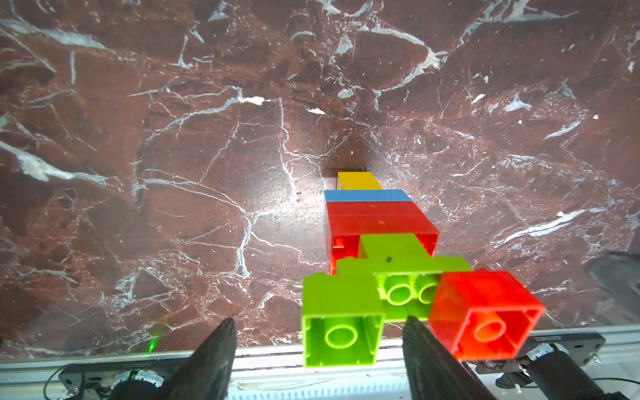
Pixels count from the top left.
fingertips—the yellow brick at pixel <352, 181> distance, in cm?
12.2 centimeters
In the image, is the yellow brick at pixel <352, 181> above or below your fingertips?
above
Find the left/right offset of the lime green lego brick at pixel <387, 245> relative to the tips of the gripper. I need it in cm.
3.6 centimeters to the right
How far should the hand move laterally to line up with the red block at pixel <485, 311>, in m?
0.065 meters to the right
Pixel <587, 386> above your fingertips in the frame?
no
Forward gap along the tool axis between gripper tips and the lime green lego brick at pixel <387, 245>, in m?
0.033 meters
